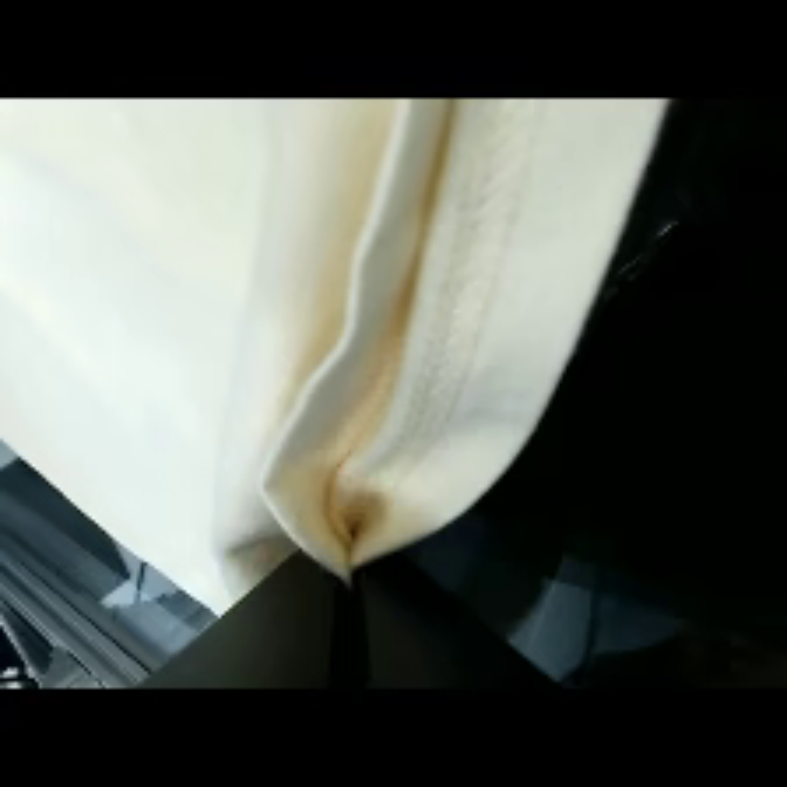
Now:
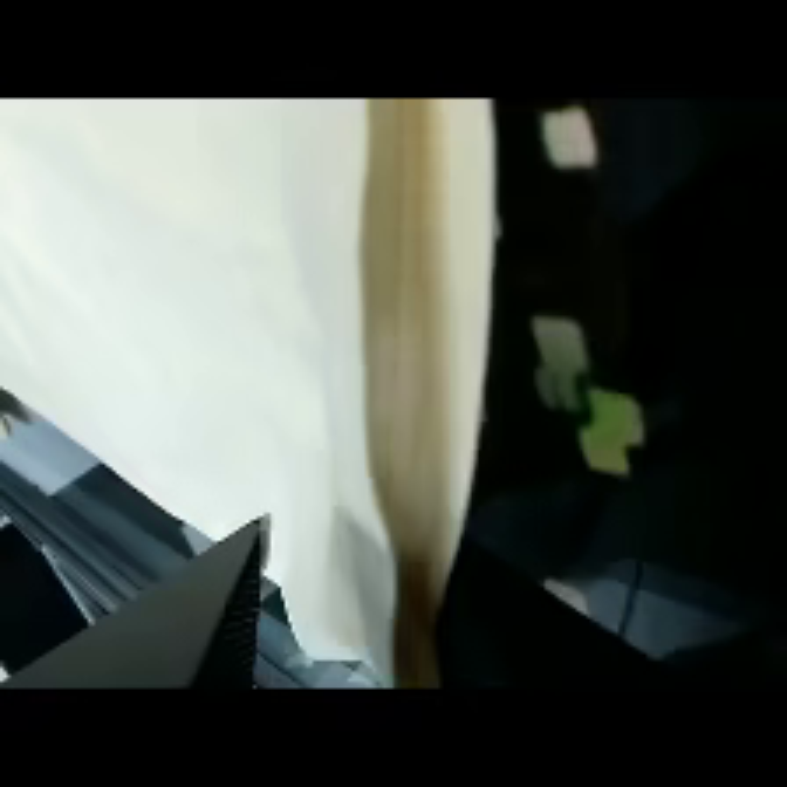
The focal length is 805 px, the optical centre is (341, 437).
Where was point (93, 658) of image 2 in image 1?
on the gripper
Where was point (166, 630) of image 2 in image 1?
on the gripper
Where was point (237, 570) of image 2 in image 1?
on the gripper
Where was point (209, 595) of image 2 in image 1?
on the gripper
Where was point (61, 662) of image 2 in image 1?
on the gripper
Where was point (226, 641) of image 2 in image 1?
on the gripper
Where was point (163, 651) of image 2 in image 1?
on the gripper
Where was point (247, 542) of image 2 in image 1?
on the gripper
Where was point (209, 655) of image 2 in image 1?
on the gripper
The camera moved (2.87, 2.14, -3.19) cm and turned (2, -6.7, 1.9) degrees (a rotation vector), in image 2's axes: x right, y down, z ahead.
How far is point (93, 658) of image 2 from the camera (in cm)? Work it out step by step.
Same point in image 1: it moves with the camera, so can't triangulate
Depth by eye ≈ 10.6 cm
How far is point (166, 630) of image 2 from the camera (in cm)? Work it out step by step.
Same point in image 1: it moves with the camera, so can't triangulate
Depth by eye ≈ 11.4 cm
